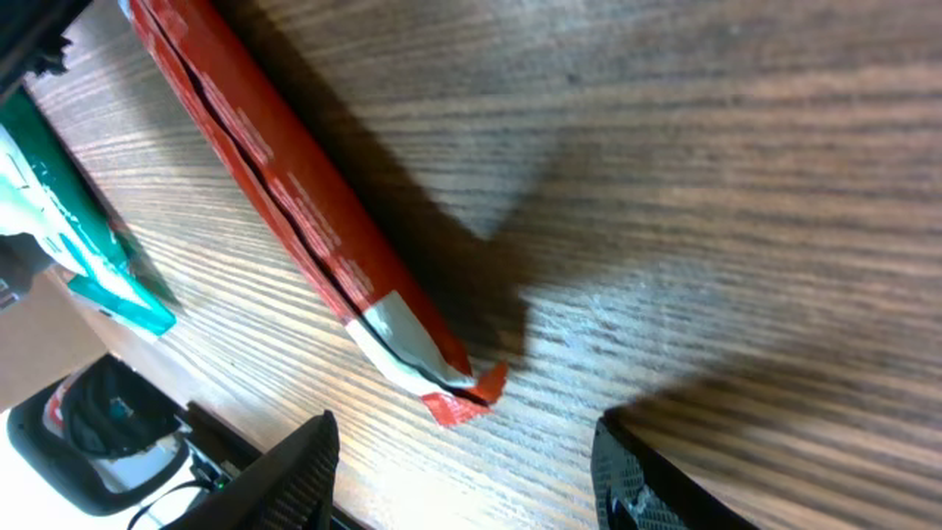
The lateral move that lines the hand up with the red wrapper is 0.030 m left.
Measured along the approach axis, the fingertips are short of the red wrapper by 0.013 m.
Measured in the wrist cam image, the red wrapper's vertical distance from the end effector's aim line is 0.046 m up.
